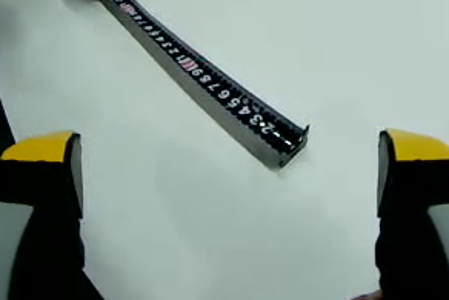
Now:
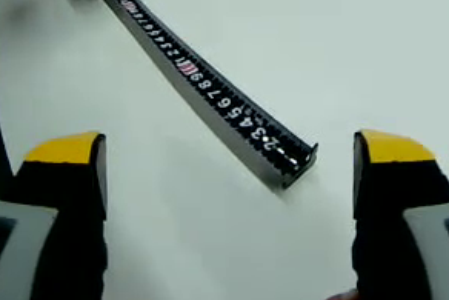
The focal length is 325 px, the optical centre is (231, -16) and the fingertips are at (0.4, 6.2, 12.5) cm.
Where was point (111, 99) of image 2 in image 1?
[114, 95]
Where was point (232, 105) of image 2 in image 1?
[231, 96]
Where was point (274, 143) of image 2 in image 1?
[270, 128]
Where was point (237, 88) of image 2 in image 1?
[235, 81]
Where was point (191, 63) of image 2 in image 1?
[191, 60]
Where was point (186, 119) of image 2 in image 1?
[188, 110]
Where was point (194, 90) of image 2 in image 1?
[196, 83]
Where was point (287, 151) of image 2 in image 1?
[282, 134]
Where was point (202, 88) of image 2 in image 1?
[203, 82]
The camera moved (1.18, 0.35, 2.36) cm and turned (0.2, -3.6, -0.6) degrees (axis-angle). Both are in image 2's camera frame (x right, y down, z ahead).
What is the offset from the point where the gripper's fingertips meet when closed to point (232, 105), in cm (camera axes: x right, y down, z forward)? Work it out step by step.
In image 1: (231, 96)
Lens distortion: small
With the camera's turn undone = (231, 96) rotated by (-0.2, 3.6, 0.6) degrees = (250, 98)
Parallax in x = 250 − 232 = 18 px
Pixels from centre = 250 − 231 = 19 px
Depth = (focal length × move right − pixels from centre × move ahead) ÷ parallax = (325 × 1.18 − 19 × 2.36) ÷ 18 = (383.5 − 44.84) ÷ 18 = 338.66 ÷ 18 = 18.8 cm
Right of the camera ≈ 0.1 cm
Down from the camera ≈ 7.3 cm
Offset = (right, down, depth) − fingertips = (0.1, 7.3, 18.8) − (0.4, 6.2, 12.5) = (-0.3, 1.1, 6.3) cm
Would the fingertips close on that exact spot? no
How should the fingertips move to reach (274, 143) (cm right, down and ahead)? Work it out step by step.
In image 1: (270, 128)
Lens distortion: large, but it mostly cancels out here
With the camera's turn undone = (270, 128) rotated by (-0.2, 3.6, 0.6) degrees = (289, 131)
Parallax in x = 289 − 274 = 15 px
Pixels from centre = 289 − 231 = 58 px
Depth = (focal length × move right − pixels from centre × move ahead) ÷ parallax = (325 × 1.18 − 58 × 2.36) ÷ 15 = (383.5 − 136.88) ÷ 15 = 246.62 ÷ 15 = 16.4 cm
Right of the camera ≈ 2.4 cm
Down from the camera ≈ 8.8 cm
Offset = (right, down, depth) − fingertips = (2.4, 8.8, 16.4) − (0.4, 6.2, 12.5) = (2.0, 2.6, 3.9) cm
Would the fingertips close on that exact spot? no
